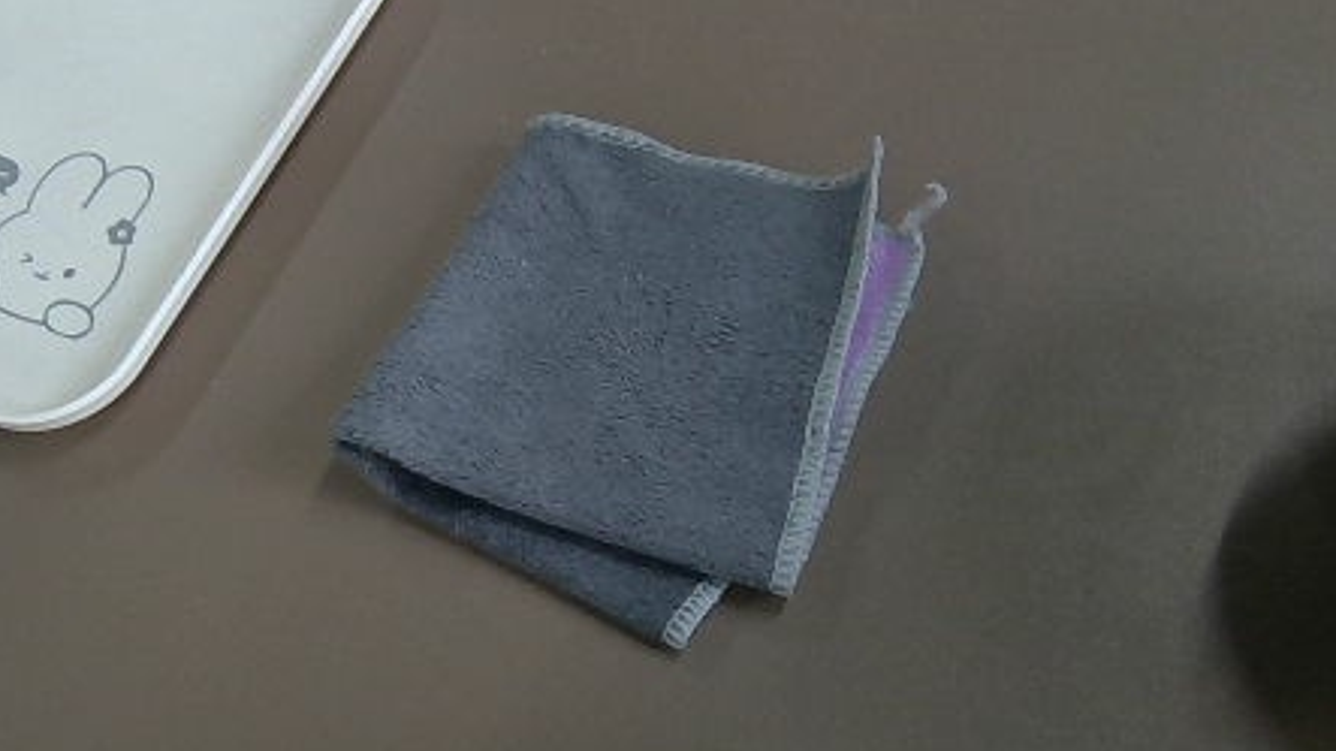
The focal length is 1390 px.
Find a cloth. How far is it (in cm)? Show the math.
Position in the image: (622, 390)
Edges: (465, 234), (849, 438)
Size in the image = √((849 - 465)² + (438 - 234)²) = 435 px
Physical size ≈ 12.1 cm
Distance from the camera = focal length × physical size / size in the image = 1390 × 12.1 / 435 = 38.7 cm
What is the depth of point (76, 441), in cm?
41.1
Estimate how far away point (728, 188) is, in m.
0.390
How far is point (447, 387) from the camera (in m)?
0.374
